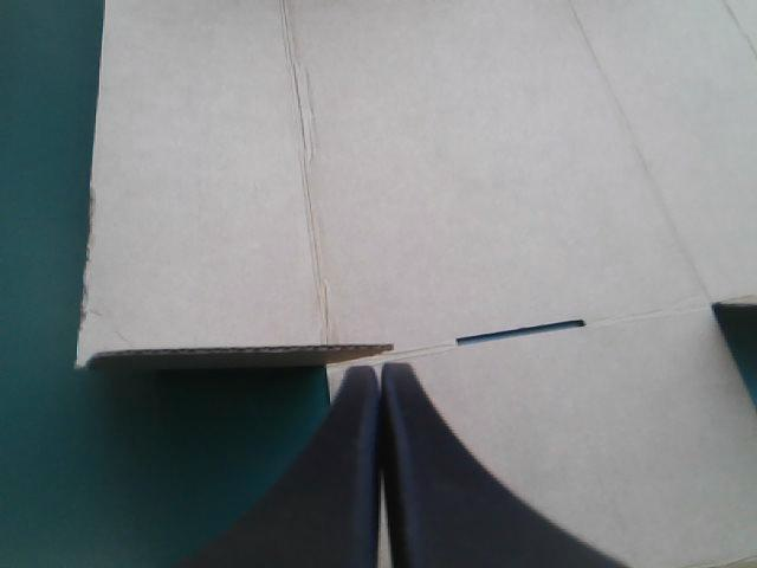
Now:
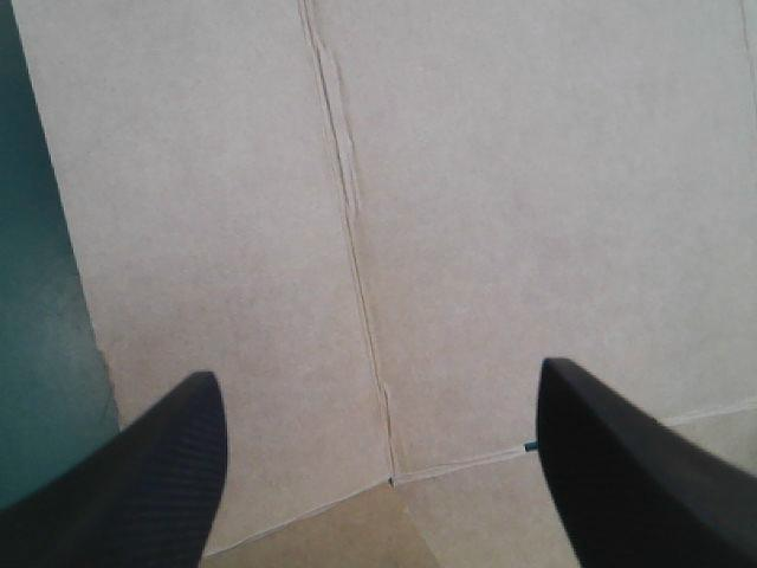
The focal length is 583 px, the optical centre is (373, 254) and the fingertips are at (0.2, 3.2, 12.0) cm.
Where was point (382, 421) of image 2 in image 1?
[321, 310]
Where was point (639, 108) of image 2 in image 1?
[524, 100]
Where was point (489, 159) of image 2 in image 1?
[414, 127]
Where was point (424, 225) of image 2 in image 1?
[364, 166]
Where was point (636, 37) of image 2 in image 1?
[517, 63]
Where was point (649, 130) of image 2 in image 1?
[535, 113]
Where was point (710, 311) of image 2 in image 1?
[614, 232]
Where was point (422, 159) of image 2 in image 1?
[364, 125]
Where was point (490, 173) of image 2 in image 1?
[416, 135]
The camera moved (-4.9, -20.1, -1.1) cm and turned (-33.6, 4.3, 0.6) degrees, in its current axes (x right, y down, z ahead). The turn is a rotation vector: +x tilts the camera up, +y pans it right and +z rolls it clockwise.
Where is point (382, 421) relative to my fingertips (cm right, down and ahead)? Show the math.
Match in image 1: (321, 310)
Lens distortion: small
Corrected for the turn = (321, 310) rotated by (33.6, -4.3, -0.6) degrees = (264, -58)
Disparity in y = -58 - 421 = -479 px
Pixels from centre = -58 - 254 = -312 px
Depth = (focal length * move down - pixels from centre * move ahead) / disparity = (583 * (-20.1) - (-312) * (-1.1)) / (-479) = (-11718.3 - 343.2) / (-479) = -12061.5 / (-479) = 25.2 cm
Right of the camera = (x - centre x) * depth / focal length = (382 - 373) * 25.2 / 583 = 0.4 cm
Down from the camera = (y - centre y) * depth / focal length = (421 - 254) * 25.2 / 583 = 7.2 cm
Offset = (right, down, depth) - fingertips = (0.4, 7.2, 25.2) - (0.2, 3.2, 12.0) = (0.2, 4.0, 13.2) cm
If I closed now, would that point be between the fingertips? no
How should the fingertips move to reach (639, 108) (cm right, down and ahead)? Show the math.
Match in image 1: (524, 100)
Lens distortion: small
Corrected for the turn = (524, 100) rotated by (33.6, -4.3, -0.6) degrees = (529, -395)
Disparity in y = -395 - 108 = -503 px
Pixels from centre = -395 - 254 = -649 px
Depth = (focal length * move down - pixels from centre * move ahead) / disparity = (583 * (-20.1) - (-649) * (-1.1)) / (-503) = (-11718.3 - 713.9) / (-503) = -12432.2 / (-503) = 24.7 cm
Right of the camera: about 11.1 cm
Down from the camera: about -6.1 cm
Offset = (right, down, depth) - fingertips = (11.1, -6.1, 24.7) - (0.2, 3.2, 12.0) = (10.9, -9.3, 12.7) cm
If I closed now, would that point be between the fingertips? no
